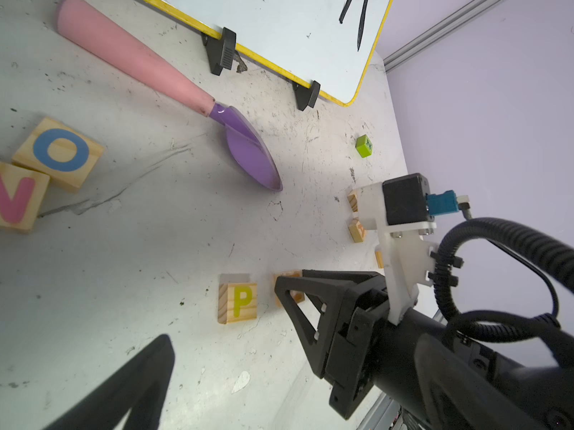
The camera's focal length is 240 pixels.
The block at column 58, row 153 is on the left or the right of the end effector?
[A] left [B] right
[A] left
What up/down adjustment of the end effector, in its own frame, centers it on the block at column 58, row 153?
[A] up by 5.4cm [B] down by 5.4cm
[A] up by 5.4cm
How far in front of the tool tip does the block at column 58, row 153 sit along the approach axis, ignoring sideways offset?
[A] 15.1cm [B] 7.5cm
[B] 7.5cm
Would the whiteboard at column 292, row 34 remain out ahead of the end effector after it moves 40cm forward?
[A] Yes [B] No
[B] No
